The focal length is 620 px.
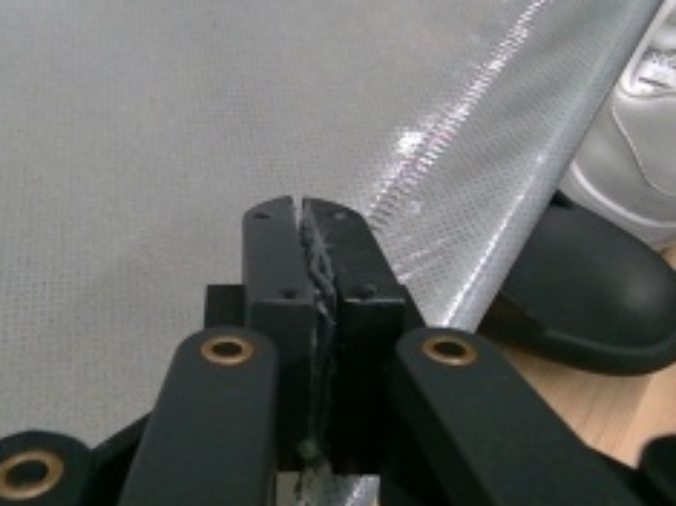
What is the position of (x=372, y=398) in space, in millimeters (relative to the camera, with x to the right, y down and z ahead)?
(4, 19, 84)

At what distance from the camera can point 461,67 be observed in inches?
6.78

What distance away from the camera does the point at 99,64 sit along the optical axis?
0.161 metres

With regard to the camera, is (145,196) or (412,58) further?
(412,58)

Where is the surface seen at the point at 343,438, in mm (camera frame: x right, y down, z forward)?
(0, 25, 85)

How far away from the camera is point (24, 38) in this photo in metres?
0.159

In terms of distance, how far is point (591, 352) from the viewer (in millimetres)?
303

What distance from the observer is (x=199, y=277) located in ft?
0.455

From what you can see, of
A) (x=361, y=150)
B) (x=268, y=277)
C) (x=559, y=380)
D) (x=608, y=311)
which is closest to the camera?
(x=268, y=277)

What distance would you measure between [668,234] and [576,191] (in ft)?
0.168

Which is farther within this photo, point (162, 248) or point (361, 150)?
point (361, 150)

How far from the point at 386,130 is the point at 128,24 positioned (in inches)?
3.10

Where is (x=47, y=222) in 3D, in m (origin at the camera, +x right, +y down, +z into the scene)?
(-0.068, -0.007, 0.137)

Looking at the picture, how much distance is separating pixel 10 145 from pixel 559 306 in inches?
9.94

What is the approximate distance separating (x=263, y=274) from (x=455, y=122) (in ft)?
0.295

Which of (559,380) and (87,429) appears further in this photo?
(559,380)

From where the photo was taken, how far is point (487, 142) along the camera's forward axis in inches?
5.80

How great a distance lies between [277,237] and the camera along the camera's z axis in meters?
0.096

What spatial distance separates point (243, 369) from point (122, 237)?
0.082m

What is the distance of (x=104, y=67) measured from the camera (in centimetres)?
16.1

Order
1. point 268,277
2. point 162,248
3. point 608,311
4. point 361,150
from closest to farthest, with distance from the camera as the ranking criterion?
1. point 268,277
2. point 162,248
3. point 361,150
4. point 608,311

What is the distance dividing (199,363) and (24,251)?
0.083 metres

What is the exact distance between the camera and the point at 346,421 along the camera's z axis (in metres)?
0.085
